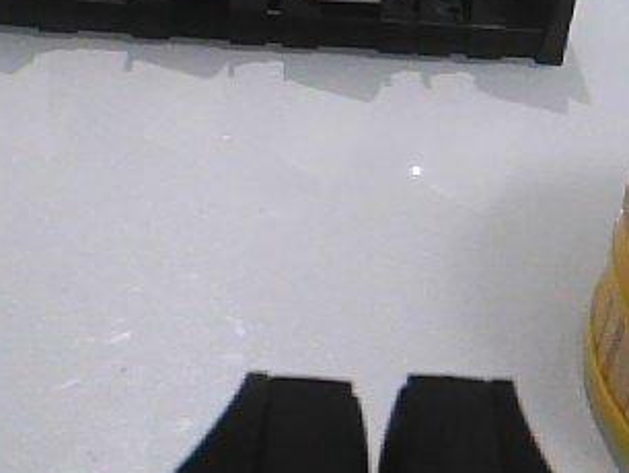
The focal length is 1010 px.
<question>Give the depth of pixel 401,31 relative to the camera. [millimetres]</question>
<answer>643 millimetres</answer>
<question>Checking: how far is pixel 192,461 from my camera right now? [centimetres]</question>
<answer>9.6 centimetres</answer>
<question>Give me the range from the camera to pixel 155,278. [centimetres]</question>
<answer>48.0 centimetres</answer>
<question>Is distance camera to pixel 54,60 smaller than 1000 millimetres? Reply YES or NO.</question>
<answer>YES</answer>
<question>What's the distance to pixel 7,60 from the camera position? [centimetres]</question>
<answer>62.4 centimetres</answer>
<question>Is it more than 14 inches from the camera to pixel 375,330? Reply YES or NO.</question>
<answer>YES</answer>
